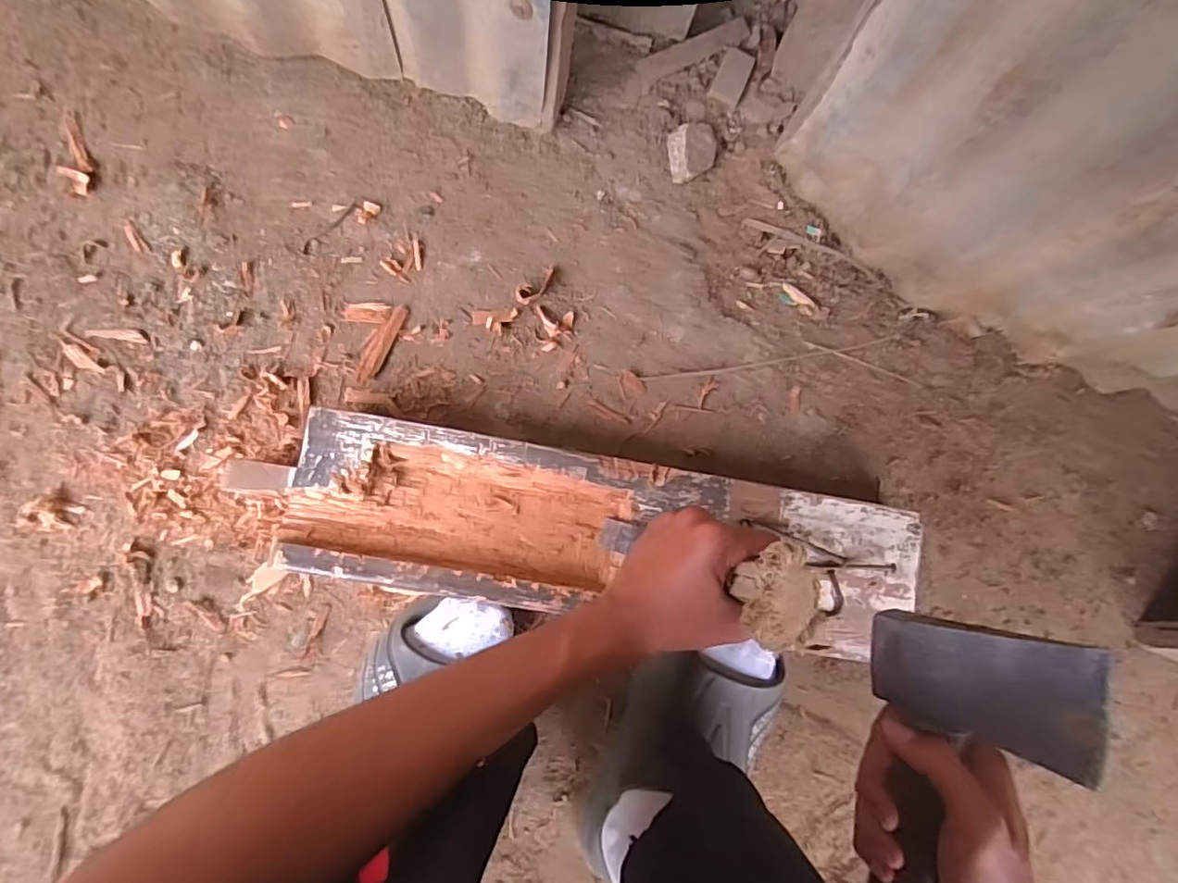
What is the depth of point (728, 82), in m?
0.593
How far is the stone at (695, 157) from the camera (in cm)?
58.2
